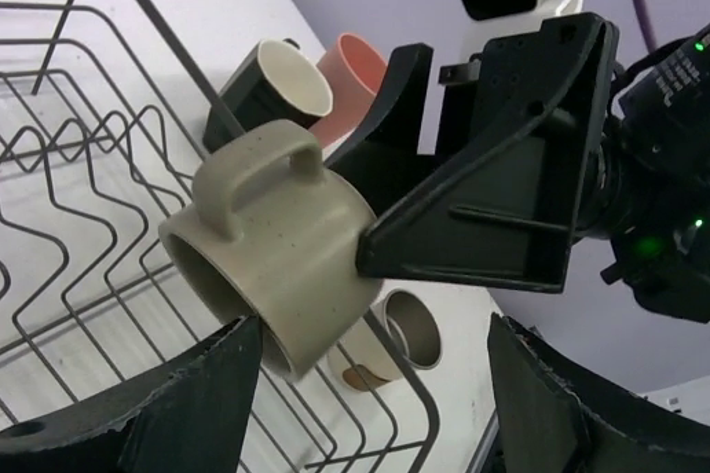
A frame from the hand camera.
- To bring the camera into contact with one of the pink tumbler or the beige cup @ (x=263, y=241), which needs more travel?
- The pink tumbler.
- Suppose you tipped the photo onto its side so its top edge faced right. Which of the beige cup or the pink tumbler would sit nearer the right edge?
- The pink tumbler.
